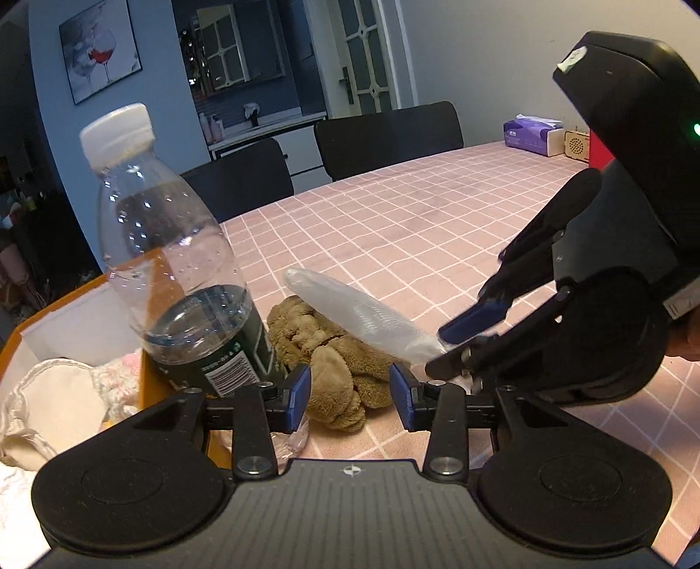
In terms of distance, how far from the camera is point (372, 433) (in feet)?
0.698

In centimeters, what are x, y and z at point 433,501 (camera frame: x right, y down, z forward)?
(1.4, 3.7, 4.8)

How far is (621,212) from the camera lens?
9.3cm

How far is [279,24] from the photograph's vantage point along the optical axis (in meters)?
1.744

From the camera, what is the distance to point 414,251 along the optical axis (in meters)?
0.398

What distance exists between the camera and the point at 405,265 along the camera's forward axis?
374 mm

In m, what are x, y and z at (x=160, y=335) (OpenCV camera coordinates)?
(-0.082, 0.018, 0.121)

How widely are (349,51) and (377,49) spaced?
0.319m

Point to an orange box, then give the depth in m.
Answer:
(147, 372), 0.131 m

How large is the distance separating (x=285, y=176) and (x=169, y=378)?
2.082ft

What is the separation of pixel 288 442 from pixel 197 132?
183.1 centimetres

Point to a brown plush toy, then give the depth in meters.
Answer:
(323, 350), 0.215 meters

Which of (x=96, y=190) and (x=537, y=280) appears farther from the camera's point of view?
(x=96, y=190)

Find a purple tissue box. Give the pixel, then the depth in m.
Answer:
(525, 135), 0.691 m

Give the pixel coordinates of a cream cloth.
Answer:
(48, 403)

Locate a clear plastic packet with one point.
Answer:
[363, 315]

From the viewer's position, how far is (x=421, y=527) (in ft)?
0.138

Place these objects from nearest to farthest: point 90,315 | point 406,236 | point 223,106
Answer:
point 90,315 → point 406,236 → point 223,106

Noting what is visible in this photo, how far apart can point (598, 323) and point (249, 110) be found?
7.985ft

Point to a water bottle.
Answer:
(184,272)

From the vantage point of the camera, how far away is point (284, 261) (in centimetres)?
43.2

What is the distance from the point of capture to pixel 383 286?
34.9 centimetres

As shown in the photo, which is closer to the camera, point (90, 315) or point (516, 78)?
point (90, 315)
